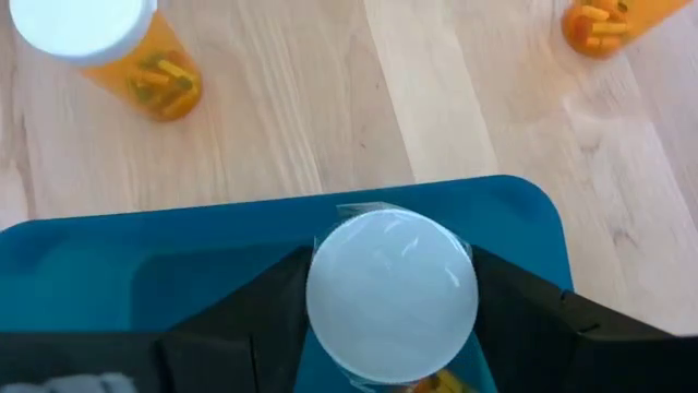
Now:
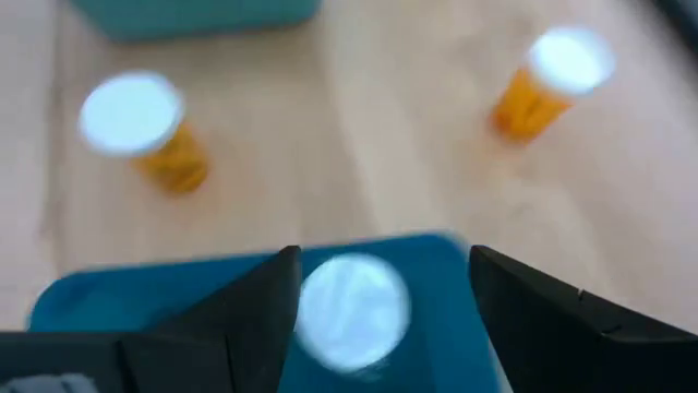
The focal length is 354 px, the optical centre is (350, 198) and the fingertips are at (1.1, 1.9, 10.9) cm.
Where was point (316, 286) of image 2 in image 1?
[344, 244]
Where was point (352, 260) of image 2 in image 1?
[391, 211]
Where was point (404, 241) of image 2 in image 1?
[459, 185]
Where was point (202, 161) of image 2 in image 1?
[193, 78]
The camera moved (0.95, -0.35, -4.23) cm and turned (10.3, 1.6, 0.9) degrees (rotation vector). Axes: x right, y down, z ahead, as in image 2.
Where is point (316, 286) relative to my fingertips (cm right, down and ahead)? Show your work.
In image 1: (344, 244)
Lens distortion: small
With the camera's turn undone = (344, 244) rotated by (-10.3, -1.6, -0.9) degrees = (335, 311)
Disparity in y = 311 - 286 = 25 px
Pixels from centre = 311 - 198 = 113 px
Depth = (focal length * move down - pixels from centre * move ahead) / disparity = (354 * (-0.35) - 113 * (-4.23)) / 25 = (-123.9 - (-477.99)) / 25 = 354.09 / 25 = 14.2 cm
Right of the camera = (x - centre x) * depth / focal length = (316 - 350) * 14.2 / 354 = -1.4 cm
Down from the camera = (y - centre y) * depth / focal length = (286 - 198) * 14.2 / 354 = 3.5 cm
Offset = (right, down, depth) - fingertips = (-1.4, 3.5, 14.2) - (1.1, 1.9, 10.9) = (-2.5, 1.6, 3.3) cm
If I closed now, would that point be between the fingertips? no
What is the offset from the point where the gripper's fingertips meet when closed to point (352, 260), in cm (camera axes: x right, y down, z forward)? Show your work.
In image 1: (391, 211)
Lens distortion: small
With the camera's turn undone = (391, 211) rotated by (-10.3, -1.6, -0.9) degrees = (383, 275)
Disparity in x = 383 - 352 = 31 px
Pixels from centre = 383 - 350 = 33 px
Depth = (focal length * move right - pixels from centre * move ahead) / disparity = (354 * 0.95 - 33 * (-4.23)) / 31 = (336.3 - (-139.59)) / 31 = 475.89 / 31 = 15.4 cm
Right of the camera = (x - centre x) * depth / focal length = (352 - 350) * 15.4 / 354 = 0.1 cm
Down from the camera = (y - centre y) * depth / focal length = (260 - 198) * 15.4 / 354 = 2.7 cm
Offset = (right, down, depth) - fingertips = (0.1, 2.7, 15.4) - (1.1, 1.9, 10.9) = (-1.0, 0.8, 4.5) cm
If I closed now, would that point be between the fingertips? no
